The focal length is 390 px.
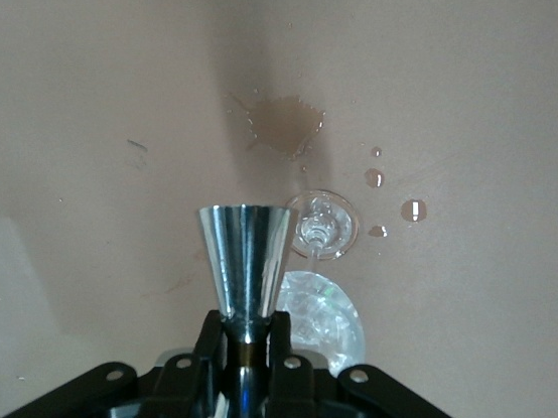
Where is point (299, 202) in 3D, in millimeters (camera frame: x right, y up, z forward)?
(18, 5, 342)

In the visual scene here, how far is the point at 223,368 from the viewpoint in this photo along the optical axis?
14.4 centimetres

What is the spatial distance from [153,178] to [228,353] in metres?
0.251

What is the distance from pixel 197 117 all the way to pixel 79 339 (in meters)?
0.341

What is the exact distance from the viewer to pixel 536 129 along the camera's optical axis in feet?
0.920

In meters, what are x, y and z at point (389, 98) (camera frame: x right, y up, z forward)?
(0.082, 0.082, 0.290)

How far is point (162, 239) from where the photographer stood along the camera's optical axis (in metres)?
0.389

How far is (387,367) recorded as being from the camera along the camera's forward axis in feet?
1.339

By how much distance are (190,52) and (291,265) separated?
0.205m

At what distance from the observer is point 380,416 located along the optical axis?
3.88 inches

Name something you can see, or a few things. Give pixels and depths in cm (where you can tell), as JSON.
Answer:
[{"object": "glass", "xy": [321, 226]}, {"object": "jigger", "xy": [243, 257], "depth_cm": 13.6}, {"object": "brown puddle", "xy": [283, 124], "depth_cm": 31.4}]

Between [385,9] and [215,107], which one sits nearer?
[385,9]

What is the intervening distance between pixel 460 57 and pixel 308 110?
0.112 m

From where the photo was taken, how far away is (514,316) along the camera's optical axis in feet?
1.156

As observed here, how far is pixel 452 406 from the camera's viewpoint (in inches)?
16.33

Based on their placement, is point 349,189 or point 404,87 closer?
point 404,87

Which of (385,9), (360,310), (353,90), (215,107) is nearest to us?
(385,9)

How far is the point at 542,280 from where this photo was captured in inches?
13.05
